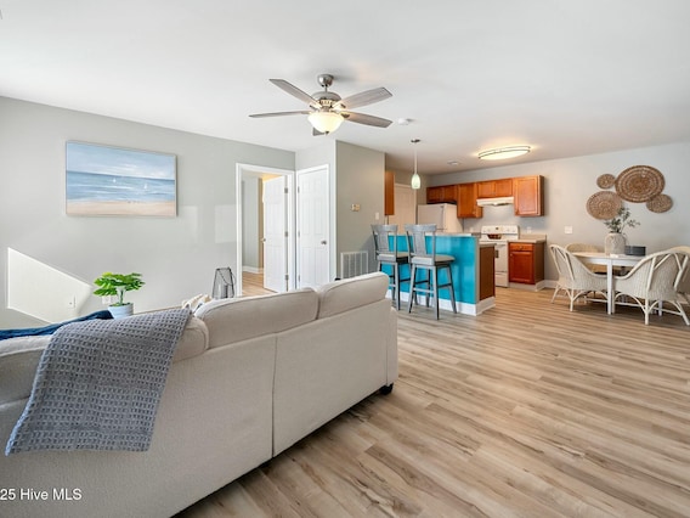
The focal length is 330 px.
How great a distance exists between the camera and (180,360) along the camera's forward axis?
3.98 ft

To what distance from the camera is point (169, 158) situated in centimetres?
439

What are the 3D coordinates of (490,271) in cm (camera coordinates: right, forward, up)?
(209, 466, -18)

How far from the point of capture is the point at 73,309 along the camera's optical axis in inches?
151

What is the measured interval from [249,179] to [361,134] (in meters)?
4.77

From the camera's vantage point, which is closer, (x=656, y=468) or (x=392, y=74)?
(x=656, y=468)

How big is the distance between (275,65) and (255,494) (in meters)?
2.85

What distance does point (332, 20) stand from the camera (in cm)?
212

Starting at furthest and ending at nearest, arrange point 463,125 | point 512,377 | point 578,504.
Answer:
point 463,125 > point 512,377 > point 578,504

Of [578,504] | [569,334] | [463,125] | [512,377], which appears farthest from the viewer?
[463,125]

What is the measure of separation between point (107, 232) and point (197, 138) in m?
1.67

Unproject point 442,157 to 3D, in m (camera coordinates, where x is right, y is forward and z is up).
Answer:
(1.78, 5.92, 1.84)

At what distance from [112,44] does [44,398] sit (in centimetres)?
259

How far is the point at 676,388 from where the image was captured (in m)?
2.20

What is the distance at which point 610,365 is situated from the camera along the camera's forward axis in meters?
2.61

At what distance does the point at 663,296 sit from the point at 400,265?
322 cm

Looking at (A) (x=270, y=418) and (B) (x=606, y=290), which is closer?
(A) (x=270, y=418)

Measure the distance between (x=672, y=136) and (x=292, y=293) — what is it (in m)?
5.97

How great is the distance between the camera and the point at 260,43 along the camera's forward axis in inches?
94.2

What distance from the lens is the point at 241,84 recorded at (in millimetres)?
3050

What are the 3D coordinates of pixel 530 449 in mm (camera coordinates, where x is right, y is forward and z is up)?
(940, 1635, -961)

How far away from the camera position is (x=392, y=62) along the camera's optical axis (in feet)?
8.54

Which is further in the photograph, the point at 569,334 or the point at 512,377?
the point at 569,334
